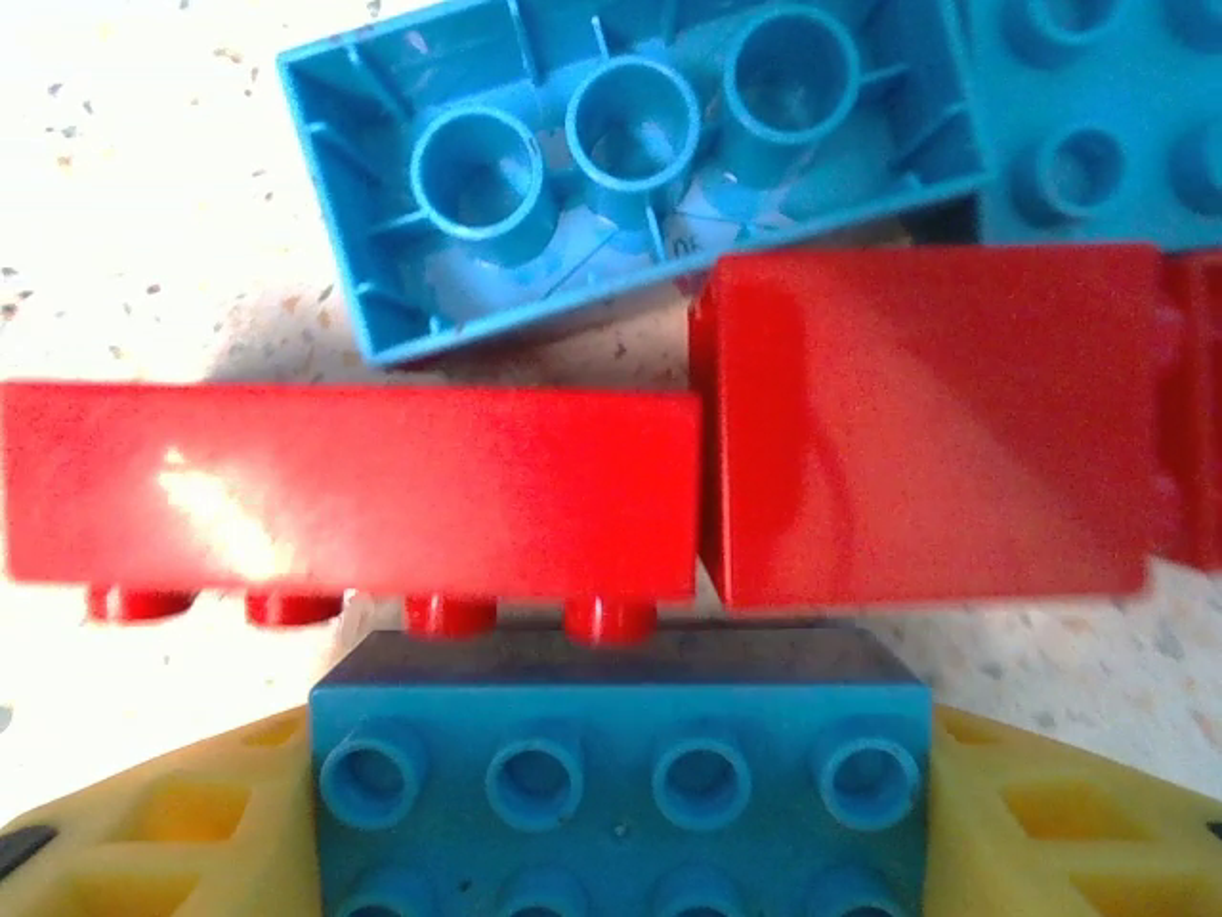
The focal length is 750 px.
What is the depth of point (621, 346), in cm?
9.6
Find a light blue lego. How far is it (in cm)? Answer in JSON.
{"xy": [617, 157], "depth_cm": 8.7}
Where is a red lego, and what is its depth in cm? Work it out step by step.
Pixel: (447, 497)
Endpoints: (345, 590), (350, 389)
Size in pixels = √((350 - 345)² + (590 - 389)²) = 201 px
True size ≈ 1.8 cm
Distance = focal length · true size / size in pixels = 750 · 1.8 / 201 = 6.7 cm
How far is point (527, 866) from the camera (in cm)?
7.5
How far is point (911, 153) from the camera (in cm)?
8.0
